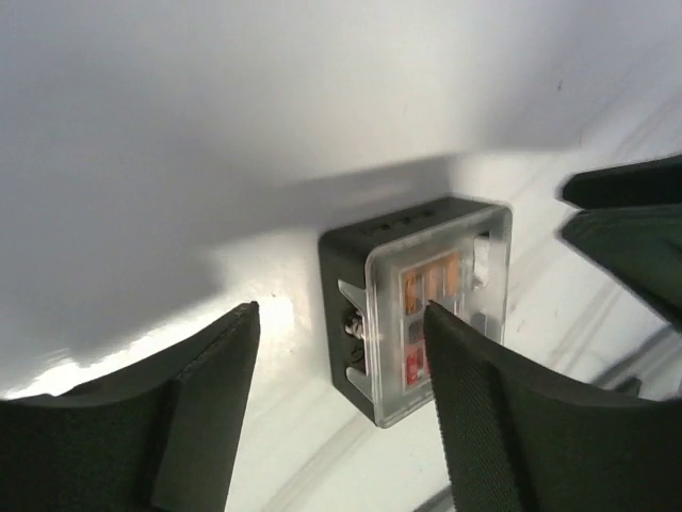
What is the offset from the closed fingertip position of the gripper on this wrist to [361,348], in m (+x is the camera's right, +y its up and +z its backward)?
(0.015, -0.020, -0.026)

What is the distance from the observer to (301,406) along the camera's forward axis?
7.76 inches

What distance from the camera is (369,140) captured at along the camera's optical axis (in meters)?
0.177

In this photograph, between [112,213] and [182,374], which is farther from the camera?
[112,213]

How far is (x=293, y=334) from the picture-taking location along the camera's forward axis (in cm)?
18.2

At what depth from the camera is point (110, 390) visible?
73mm

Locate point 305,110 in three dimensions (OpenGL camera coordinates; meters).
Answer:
(-0.013, 0.055, -0.157)

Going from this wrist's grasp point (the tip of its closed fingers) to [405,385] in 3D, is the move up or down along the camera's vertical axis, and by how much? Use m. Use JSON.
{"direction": "down", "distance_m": 0.038}

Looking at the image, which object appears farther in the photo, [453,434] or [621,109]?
[621,109]

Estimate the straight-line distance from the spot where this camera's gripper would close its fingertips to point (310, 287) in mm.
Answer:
32

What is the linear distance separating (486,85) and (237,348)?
177 mm

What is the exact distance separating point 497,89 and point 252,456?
0.709 feet

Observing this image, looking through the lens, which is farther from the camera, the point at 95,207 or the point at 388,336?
the point at 388,336

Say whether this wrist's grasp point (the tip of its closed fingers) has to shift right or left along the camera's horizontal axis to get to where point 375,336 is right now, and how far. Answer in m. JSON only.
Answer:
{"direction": "right", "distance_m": 0.020}

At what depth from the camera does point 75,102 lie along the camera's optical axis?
11.6 cm

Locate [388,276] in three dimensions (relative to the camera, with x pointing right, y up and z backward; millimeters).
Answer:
(18, -7, -161)

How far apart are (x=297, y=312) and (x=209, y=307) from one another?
0.039 meters

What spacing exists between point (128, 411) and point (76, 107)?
0.307 feet

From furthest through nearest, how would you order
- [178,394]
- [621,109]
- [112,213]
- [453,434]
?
[621,109]
[112,213]
[453,434]
[178,394]

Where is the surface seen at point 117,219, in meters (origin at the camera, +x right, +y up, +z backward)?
(-0.070, 0.012, -0.131)

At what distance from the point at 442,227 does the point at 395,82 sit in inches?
2.55

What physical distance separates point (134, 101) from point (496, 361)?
123 mm

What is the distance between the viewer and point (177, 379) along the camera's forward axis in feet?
0.274

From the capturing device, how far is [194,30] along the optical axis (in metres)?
0.128

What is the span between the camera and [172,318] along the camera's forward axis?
0.491 ft

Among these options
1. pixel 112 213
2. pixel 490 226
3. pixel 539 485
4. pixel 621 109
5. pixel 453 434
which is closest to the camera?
pixel 539 485

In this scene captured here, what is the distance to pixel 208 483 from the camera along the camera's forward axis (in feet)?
0.329
